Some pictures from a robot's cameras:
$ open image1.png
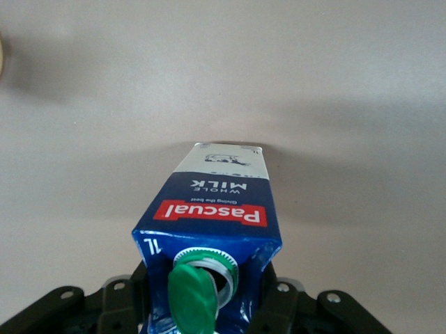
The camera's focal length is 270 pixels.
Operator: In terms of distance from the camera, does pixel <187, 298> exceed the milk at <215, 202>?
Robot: no
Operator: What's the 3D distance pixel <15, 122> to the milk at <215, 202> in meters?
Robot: 0.356
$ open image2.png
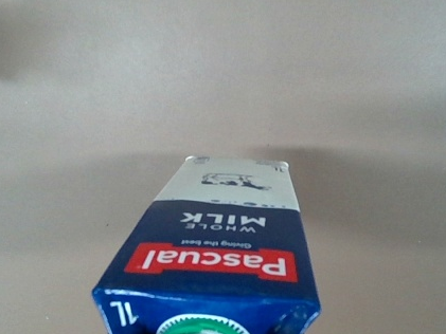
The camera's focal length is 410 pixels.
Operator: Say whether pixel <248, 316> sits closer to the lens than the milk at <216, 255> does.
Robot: yes
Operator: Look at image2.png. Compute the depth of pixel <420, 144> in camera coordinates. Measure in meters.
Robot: 0.426
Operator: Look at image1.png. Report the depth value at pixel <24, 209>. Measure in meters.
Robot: 0.395
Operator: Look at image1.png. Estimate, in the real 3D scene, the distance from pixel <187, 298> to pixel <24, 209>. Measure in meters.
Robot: 0.395
